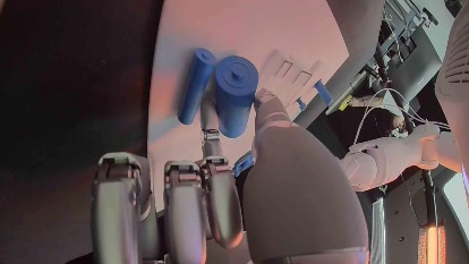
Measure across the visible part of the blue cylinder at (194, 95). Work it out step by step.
Actual span ≈ 4.9 cm
Endpoints: (187, 123), (207, 50)
Apparent span = sqrt((207 - 187)^2 + (123 - 50)^2) = 76 px
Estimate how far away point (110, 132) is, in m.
0.092
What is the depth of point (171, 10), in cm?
6.4
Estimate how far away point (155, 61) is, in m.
0.079
